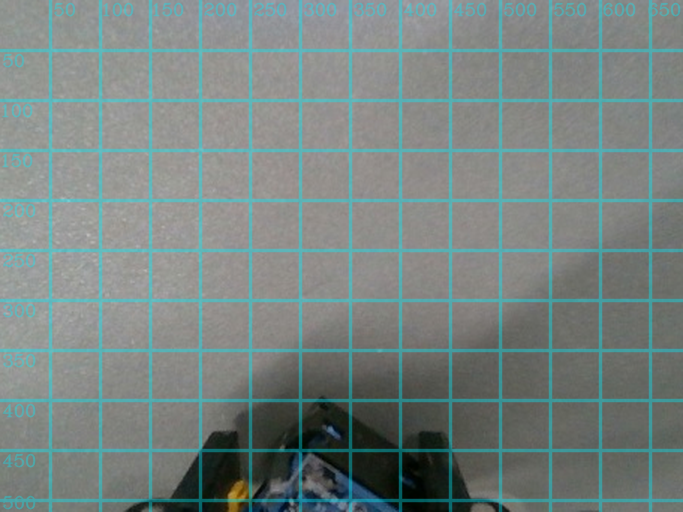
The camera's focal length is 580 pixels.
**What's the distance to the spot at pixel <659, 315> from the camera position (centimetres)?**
15.1 centimeters

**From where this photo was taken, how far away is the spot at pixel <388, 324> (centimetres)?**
15.4 centimeters

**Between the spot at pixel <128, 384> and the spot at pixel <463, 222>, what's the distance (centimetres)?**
10.1 centimeters

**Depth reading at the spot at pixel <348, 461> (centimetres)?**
13.4 centimeters

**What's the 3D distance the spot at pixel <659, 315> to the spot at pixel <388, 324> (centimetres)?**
7.2 centimeters

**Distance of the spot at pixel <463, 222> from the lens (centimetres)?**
14.8 centimeters

